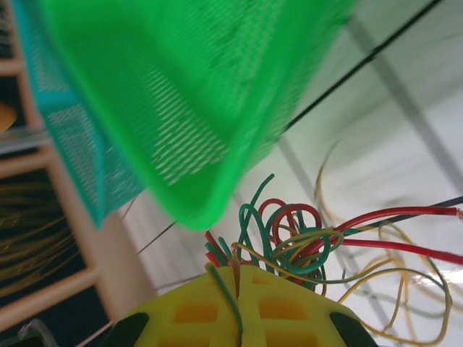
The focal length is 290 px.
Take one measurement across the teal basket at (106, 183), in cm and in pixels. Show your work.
True span ≈ 35.6 cm
Edge pixels: (17, 26), (119, 206)
Apparent span = √((119 - 17)² + (206 - 26)²) = 207 px
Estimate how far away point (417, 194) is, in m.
0.180
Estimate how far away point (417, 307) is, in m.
0.203
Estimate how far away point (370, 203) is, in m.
0.207
